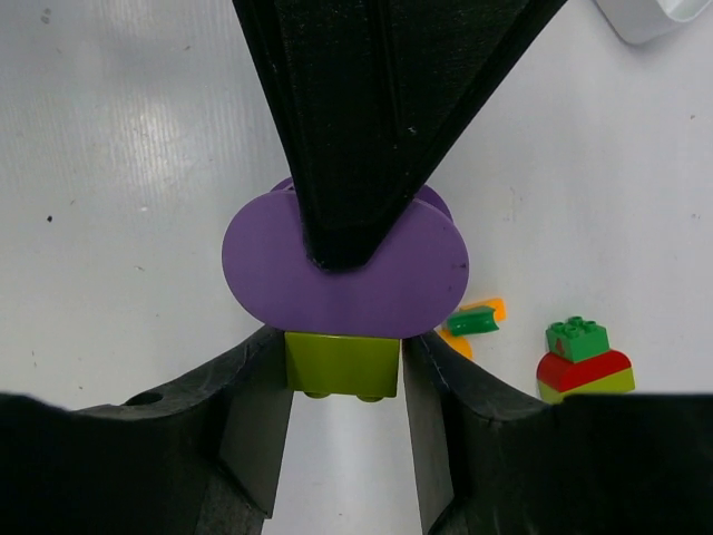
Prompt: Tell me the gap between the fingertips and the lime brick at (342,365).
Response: Distance is 31 millimetres.

